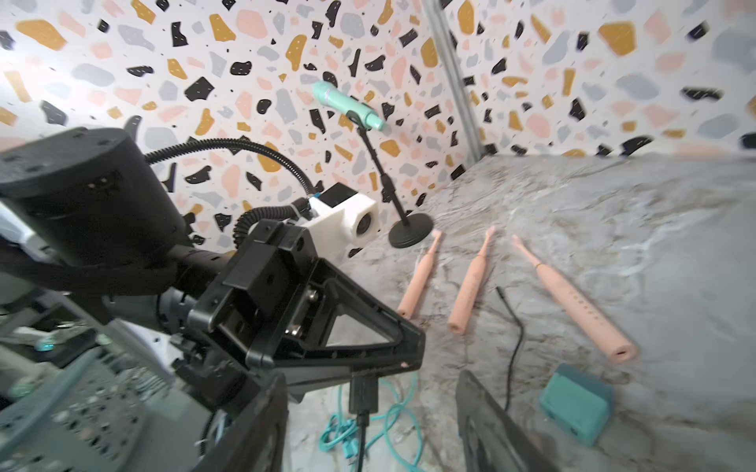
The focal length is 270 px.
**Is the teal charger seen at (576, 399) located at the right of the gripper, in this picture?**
Yep.

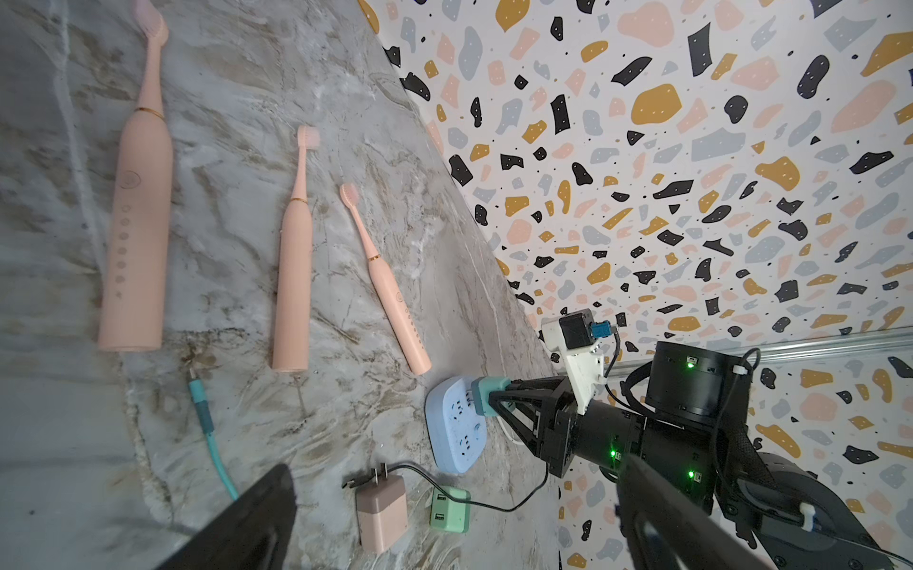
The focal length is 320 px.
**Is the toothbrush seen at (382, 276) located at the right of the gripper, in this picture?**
Nope.

